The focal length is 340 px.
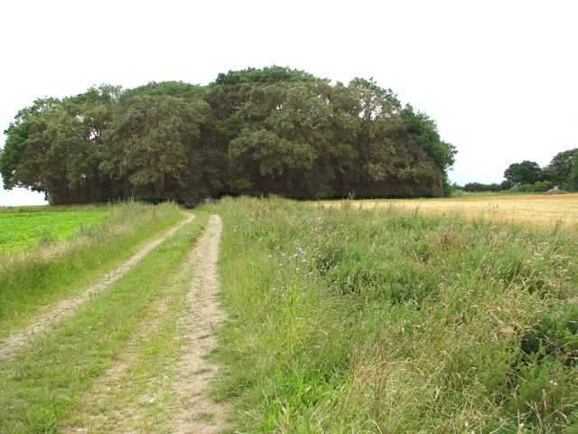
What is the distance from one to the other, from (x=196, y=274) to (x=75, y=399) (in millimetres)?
5144

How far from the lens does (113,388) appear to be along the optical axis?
3.58 meters

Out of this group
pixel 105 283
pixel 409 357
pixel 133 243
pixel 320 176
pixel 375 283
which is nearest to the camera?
pixel 409 357

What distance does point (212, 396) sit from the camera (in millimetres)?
3385

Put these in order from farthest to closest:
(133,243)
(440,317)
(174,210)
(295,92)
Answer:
(295,92), (174,210), (133,243), (440,317)

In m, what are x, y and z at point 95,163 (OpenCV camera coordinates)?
(-21.20, -5.88, 37.16)

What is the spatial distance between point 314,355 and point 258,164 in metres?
32.3

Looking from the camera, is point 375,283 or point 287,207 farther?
point 287,207

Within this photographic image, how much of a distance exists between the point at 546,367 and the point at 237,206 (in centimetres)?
1596

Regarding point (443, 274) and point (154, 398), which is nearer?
point (154, 398)

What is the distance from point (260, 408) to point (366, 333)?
1.49 m

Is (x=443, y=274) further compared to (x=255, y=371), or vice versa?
(x=443, y=274)

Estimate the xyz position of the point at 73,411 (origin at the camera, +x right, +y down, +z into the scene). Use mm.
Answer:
(-2019, 1824, 3184)

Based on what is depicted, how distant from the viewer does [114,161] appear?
112ft

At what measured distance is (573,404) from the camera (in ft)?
8.46

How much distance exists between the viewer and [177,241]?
1212 centimetres

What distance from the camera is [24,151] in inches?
1468

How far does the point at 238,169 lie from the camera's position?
34.8 metres

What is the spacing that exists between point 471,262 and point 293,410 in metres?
4.72

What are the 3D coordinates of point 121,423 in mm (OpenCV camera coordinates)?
(-1502, 1850, 3045)

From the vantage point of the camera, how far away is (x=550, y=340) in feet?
13.0

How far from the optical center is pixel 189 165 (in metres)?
36.2

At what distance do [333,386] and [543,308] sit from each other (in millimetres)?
2668
